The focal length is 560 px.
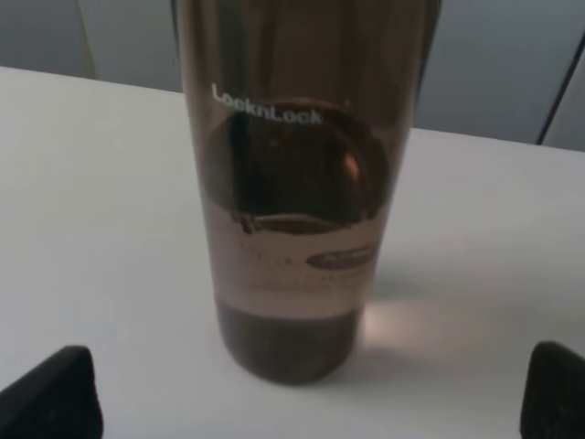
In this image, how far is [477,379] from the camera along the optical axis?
236 mm

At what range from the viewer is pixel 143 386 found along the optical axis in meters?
0.225

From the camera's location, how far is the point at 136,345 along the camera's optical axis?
0.779 feet

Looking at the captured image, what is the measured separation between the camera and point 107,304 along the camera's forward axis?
0.252m

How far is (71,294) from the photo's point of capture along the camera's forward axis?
25.4cm

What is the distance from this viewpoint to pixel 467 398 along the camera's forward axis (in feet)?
0.755

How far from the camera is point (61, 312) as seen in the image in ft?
0.814

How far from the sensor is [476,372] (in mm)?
238

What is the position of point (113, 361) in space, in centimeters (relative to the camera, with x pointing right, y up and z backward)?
(-7.5, -5.8, -23.3)

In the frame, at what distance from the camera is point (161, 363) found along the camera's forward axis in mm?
232
